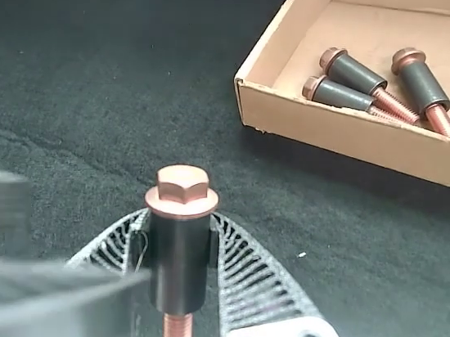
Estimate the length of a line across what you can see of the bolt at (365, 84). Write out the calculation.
Physical span ~ 7.8 cm
Edges: (324, 53), (416, 123)
Apparent span = sqrt((416 - 324)**2 + (123 - 53)**2) = 116 px
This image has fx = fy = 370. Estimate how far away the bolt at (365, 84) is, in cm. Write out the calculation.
Distance from the camera = focal length * physical span / apparent span = 370 * 7.8 / 116 = 24.9 cm
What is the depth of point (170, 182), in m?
0.11
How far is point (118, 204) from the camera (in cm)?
25.1
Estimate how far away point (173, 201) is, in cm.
11.6
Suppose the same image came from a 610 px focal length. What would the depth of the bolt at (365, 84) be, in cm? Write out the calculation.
Distance from the camera = focal length * physical span / apparent span = 610 * 7.8 / 116 = 41.0 cm
